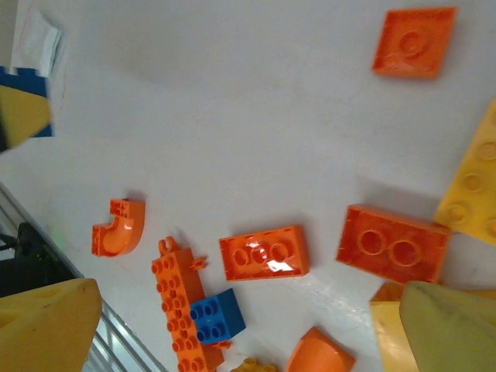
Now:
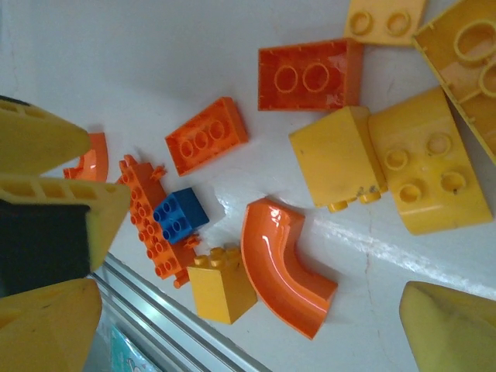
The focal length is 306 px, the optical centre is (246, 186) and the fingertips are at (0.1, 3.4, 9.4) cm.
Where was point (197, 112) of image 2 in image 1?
[261, 229]
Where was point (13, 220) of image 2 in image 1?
out of view
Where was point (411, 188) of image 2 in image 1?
out of view
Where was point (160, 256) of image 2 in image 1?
[187, 353]
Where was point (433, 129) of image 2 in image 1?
out of view
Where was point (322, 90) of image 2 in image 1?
[410, 267]
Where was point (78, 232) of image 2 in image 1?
out of view
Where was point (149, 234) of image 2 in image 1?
[179, 327]
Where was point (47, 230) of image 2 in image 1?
out of view
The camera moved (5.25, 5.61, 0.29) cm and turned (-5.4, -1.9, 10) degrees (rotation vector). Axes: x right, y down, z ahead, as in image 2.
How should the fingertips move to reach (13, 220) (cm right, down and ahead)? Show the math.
Match in image 1: out of view, so can't triangulate
Depth ≈ 9.8 cm
Right of the camera = (x - centre x) × depth / focal length = (13 - 246) × 9.8 / 306 = -7.5 cm
Down from the camera = (y - centre y) × depth / focal length = (220 - 186) × 9.8 / 306 = 1.1 cm
Offset = (right, down, depth) - fingertips = (-7.5, 1.1, 9.8) - (0.1, 3.4, 9.4) = (-7.6, -2.3, 0.4) cm
Between the fingers? no
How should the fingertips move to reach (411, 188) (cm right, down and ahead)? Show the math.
Match in image 1: out of view, so can't triangulate
Depth ≈ 12.9 cm
Right of the camera = (x - centre x) × depth / focal length = (411 - 246) × 12.9 / 306 = 7.0 cm
Down from the camera = (y - centre y) × depth / focal length = (188 - 186) × 12.9 / 306 = 0.1 cm
Offset = (right, down, depth) - fingertips = (7.0, 0.1, 12.9) - (0.1, 3.4, 9.4) = (6.9, -3.3, 3.5) cm
Between the fingers? no
